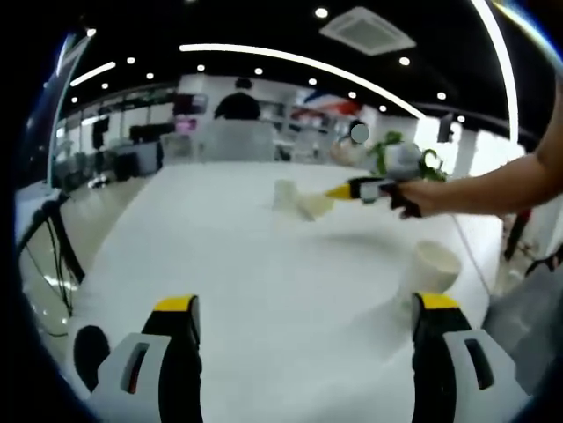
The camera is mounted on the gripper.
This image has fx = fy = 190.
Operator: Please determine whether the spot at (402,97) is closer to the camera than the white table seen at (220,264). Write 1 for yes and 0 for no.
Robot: 0
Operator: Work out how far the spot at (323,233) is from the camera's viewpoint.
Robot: 1.3 ft
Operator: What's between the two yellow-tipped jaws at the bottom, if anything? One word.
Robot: Nothing
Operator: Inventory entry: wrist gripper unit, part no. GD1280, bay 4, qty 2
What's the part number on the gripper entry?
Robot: Part no. GD1280
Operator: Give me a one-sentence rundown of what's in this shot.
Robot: A fisheye view of a bright office shows a long white surface with a few pale items on it, an arm reaching in from the right with a yellow-tipped tool, and a person in the background.
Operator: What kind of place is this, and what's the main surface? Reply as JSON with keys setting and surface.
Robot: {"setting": "office", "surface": "white table"}
